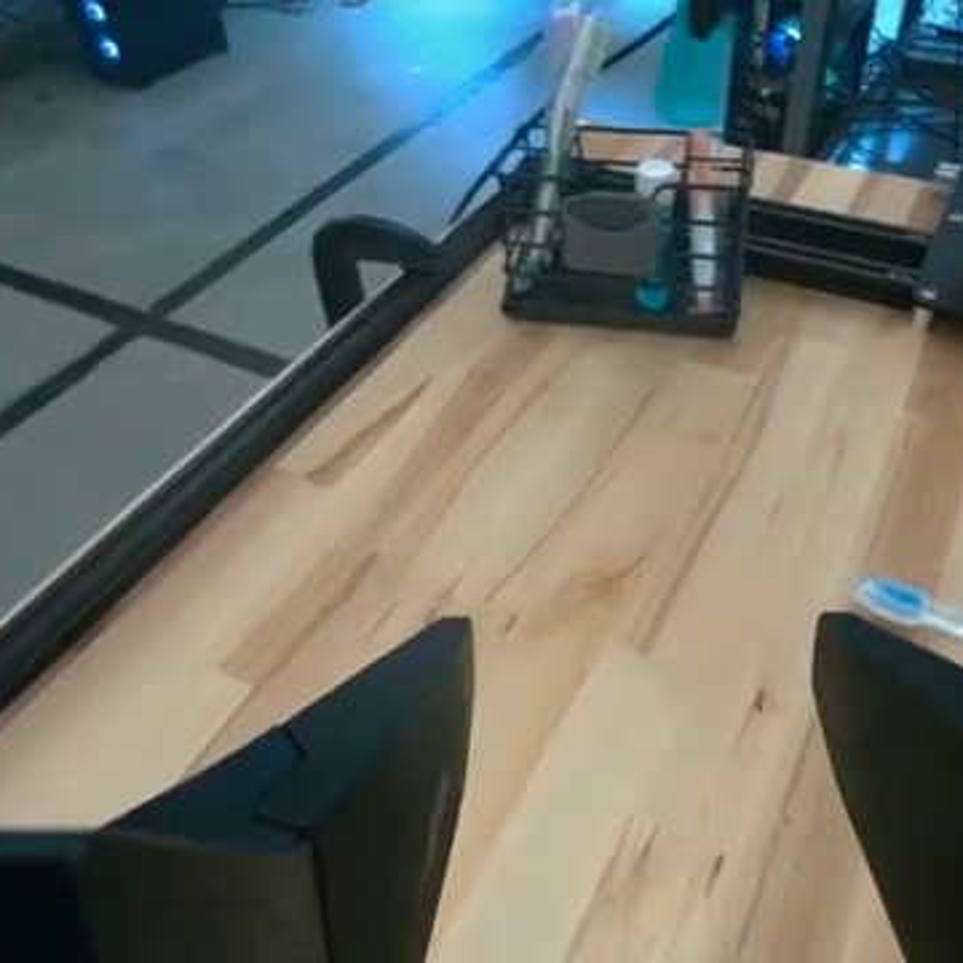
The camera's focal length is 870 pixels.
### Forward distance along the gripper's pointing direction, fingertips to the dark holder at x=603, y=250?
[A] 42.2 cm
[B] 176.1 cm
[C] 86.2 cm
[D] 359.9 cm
[A]

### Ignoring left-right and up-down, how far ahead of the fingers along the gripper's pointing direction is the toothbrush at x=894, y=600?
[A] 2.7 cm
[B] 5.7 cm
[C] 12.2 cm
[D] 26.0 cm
[D]

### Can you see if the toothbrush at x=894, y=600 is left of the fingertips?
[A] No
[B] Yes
[A]

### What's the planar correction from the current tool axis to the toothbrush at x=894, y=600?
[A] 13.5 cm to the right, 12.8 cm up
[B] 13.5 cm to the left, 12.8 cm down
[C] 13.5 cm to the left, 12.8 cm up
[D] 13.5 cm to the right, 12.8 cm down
[D]

